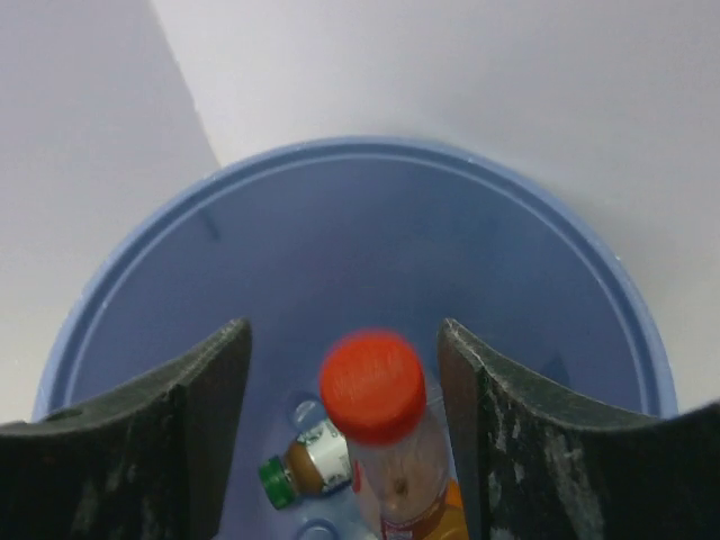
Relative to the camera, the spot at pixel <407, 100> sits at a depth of 24 centimeters.
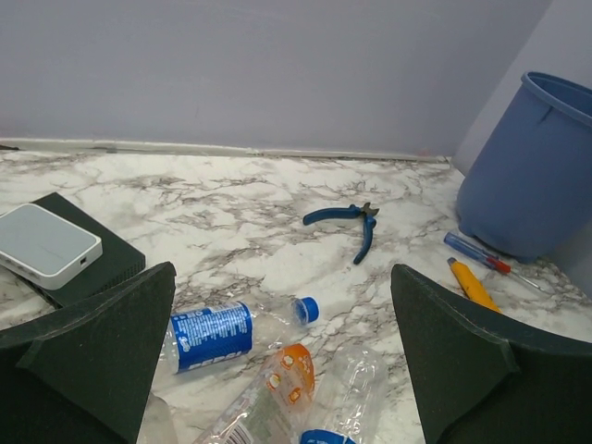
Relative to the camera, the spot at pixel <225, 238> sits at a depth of 52 centimeters.
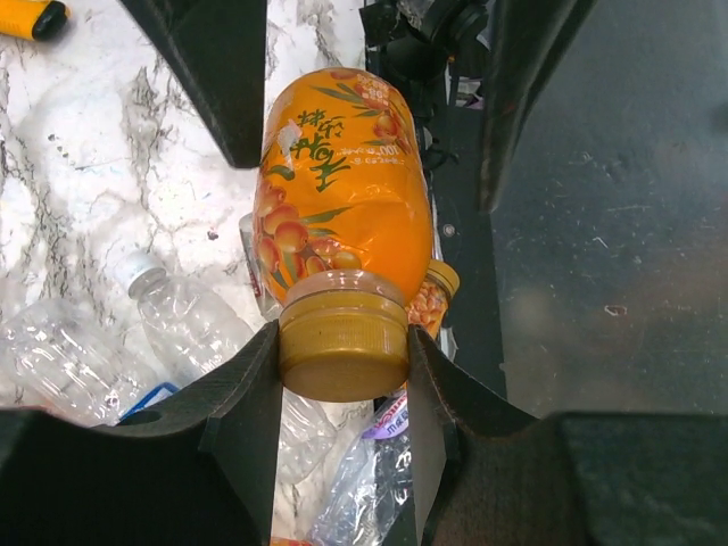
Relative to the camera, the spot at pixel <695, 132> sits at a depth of 54 centimeters.
